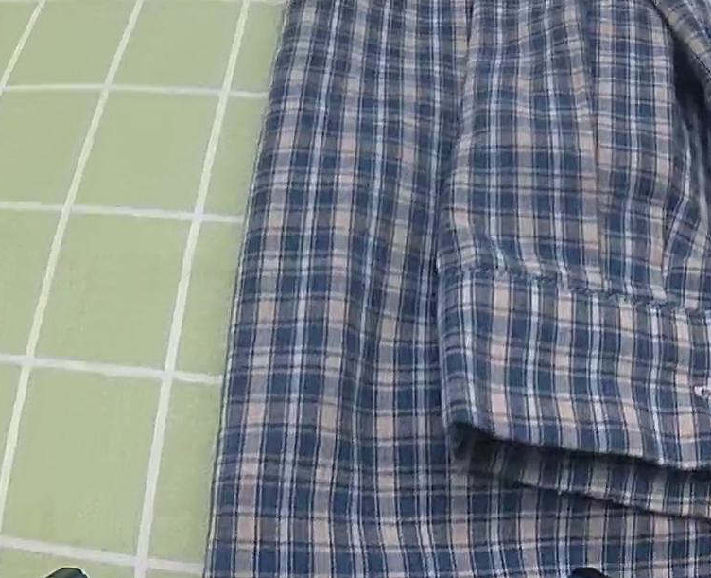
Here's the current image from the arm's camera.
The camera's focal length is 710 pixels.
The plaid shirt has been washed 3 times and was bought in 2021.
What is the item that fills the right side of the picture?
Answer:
It is a plaid shirt.
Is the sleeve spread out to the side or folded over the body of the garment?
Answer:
The sleeve is folded over the body of the garment.
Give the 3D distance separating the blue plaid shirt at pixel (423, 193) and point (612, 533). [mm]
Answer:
98 mm
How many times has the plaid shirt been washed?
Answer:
The plaid shirt has been washed 3 times.
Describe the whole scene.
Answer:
A blue, white and pinkish-beige plaid shirt lies on a light green cloth with a white grid pattern. One sleeve rests on top of the shirt with its cuff toward the bottom right. Two dark tips, likely from the gripper, just show at the bottom edge.
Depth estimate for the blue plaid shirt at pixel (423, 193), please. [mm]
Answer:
187 mm
